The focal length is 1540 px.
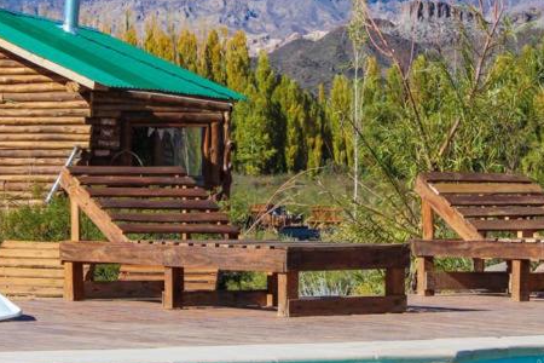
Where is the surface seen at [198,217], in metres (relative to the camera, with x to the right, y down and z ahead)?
(-0.53, 0.26, 11.24)

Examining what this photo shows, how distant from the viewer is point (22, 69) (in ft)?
68.0

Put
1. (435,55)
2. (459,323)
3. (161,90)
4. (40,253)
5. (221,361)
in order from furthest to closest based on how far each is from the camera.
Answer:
(161,90), (435,55), (40,253), (459,323), (221,361)

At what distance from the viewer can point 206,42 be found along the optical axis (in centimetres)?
4711

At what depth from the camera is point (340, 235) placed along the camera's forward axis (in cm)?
1311

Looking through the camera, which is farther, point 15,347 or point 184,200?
point 184,200

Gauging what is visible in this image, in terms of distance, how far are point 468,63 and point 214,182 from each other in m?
9.35

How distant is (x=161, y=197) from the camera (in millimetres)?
11512

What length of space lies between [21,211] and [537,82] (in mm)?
6021

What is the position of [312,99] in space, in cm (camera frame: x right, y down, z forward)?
(121, -244, 4599)

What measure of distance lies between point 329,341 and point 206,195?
3759 mm

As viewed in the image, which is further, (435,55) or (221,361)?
(435,55)

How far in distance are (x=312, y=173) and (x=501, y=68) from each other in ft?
6.60

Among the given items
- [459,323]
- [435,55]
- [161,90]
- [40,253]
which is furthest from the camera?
[161,90]

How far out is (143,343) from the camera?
777 centimetres

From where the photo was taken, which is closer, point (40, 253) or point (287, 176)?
point (40, 253)

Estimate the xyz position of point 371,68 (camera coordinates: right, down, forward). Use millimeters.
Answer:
(1043, -1182, 16069)

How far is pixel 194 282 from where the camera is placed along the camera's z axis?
11.5 meters

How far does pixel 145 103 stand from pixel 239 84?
2250 cm

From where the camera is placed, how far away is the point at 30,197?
66.9 ft

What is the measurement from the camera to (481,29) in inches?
503

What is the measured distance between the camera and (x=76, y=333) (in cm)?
828

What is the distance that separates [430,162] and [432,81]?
1.04 m
